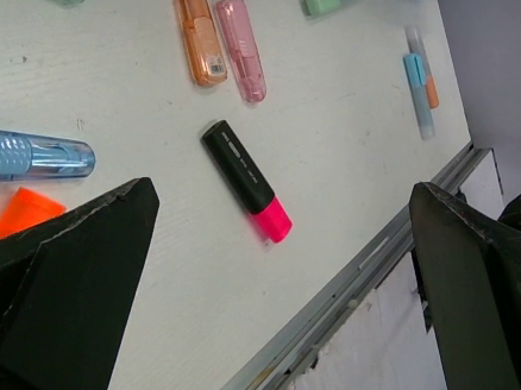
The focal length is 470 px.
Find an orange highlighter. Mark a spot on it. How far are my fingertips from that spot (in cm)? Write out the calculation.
Where the fingertips would meet: at (281, 191), depth ≈ 14.9 cm
Orange highlighter: at (200, 33), depth ≈ 33.5 cm
Ahead = object depth - fingertip depth = 33.5 - 14.9 = 18.6 cm
Right of the fingertips ≈ -6.5 cm
Down from the fingertips ≈ -9.2 cm
Total distance = √(ahead² + right² + down²) = √(18.6² + (-6.5)² + (-9.2)²) = 21.7 cm
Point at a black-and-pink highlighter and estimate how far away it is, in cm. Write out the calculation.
Location: (244, 178)
Edges: (234, 191), (261, 173)
Size in pixels = √((261 - 234)² + (191 - 173)²) = 32 px
Physical size ≈ 2.4 cm
Distance from the camera = focal length · physical size / size in pixels = 470 · 2.4 / 32 = 35.2 cm
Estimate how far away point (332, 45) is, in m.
0.494
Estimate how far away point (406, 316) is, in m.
0.542
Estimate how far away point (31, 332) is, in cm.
8.3
